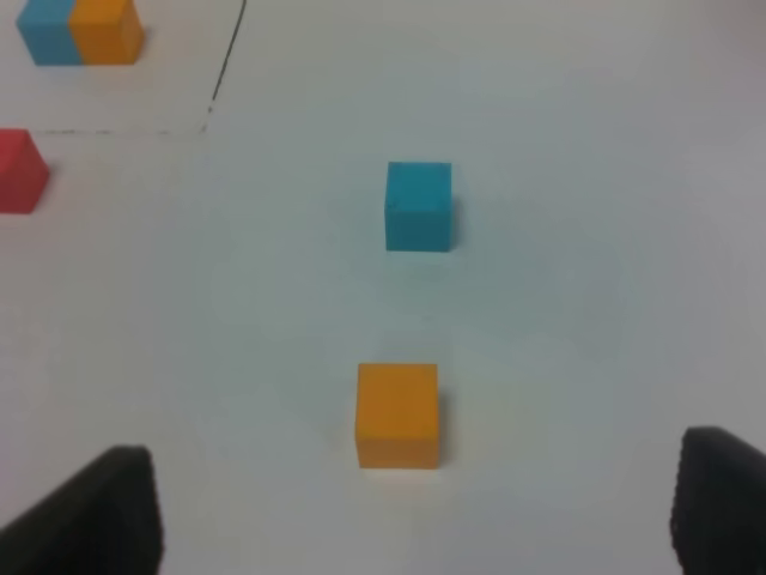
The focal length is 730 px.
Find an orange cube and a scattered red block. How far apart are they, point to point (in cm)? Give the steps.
Orange cube: pixel (397, 394), depth ≈ 32.4 cm
Scattered red block: pixel (22, 167), depth ≈ 41.6 cm
Offset across the image ≈ 24.1 cm
Depth offset = 41.6 − 32.4 = 9.2 cm
Total distance = √(offset across the image² + depth offset²) = √(24.1² + 9.2²) = 25.8 cm
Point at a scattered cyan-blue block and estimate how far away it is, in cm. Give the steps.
Position in the image: (419, 191)
Opposite edges: (418, 163), (418, 250)
Size in the image = 250 − 163 = 87 px
Actual size ≈ 4.8 cm
Depth = focal length × actual size ÷ size in the image = 730 × 4.8 ÷ 87 = 40.3 cm
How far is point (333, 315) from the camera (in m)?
0.387
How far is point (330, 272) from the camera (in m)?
0.404
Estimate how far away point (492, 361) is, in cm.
37.1
